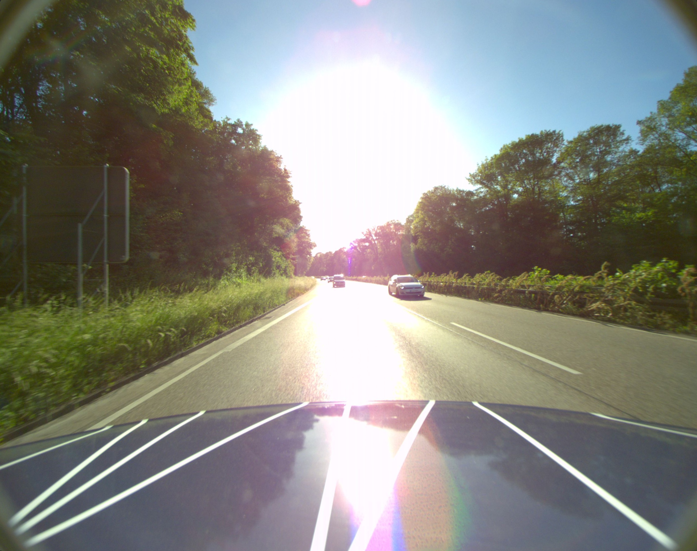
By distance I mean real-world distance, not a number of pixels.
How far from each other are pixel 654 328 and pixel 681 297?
90cm

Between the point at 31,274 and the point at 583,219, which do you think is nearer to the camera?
the point at 31,274

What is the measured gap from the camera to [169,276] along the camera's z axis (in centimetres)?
948

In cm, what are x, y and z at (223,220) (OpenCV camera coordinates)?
(-1012, -460, 1956)

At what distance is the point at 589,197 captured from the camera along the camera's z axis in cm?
4675

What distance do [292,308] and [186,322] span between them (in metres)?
7.59

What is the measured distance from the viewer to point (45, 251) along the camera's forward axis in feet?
17.6

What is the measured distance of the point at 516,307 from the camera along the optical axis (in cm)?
1051

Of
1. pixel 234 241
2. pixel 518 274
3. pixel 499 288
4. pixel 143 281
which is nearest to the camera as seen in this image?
pixel 143 281

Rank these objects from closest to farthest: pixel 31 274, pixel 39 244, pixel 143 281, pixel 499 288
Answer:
pixel 39 244
pixel 31 274
pixel 143 281
pixel 499 288

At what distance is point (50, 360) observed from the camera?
3.51 m

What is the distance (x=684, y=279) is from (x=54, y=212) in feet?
47.1

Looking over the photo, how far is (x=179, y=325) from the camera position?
5534 millimetres

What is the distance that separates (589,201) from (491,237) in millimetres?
22514

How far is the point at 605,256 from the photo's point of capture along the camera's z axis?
2917 centimetres

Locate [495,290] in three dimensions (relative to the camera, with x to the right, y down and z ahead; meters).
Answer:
(7.38, 0.62, 12.40)

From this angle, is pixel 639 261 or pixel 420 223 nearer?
pixel 639 261

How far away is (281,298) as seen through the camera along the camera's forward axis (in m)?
14.8

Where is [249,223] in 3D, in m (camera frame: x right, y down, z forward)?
(-10.75, -5.91, 26.29)

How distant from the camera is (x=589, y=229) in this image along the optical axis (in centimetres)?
4526

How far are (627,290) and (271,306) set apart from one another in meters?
12.8

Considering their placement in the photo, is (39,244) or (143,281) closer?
(39,244)

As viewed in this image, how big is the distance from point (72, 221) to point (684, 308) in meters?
14.0
